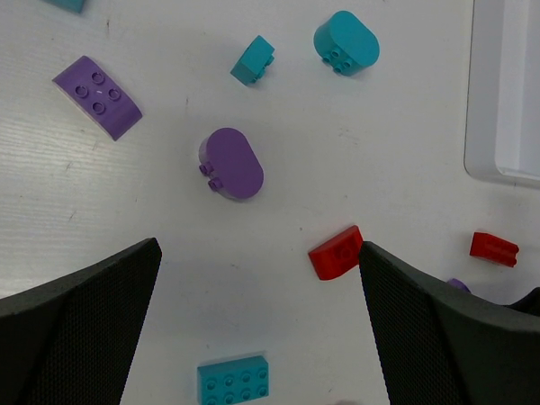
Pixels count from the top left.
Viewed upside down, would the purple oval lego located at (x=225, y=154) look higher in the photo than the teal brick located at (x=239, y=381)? No
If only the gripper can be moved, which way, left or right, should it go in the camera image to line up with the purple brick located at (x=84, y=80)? Left
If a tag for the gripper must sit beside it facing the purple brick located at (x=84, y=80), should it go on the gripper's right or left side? Left
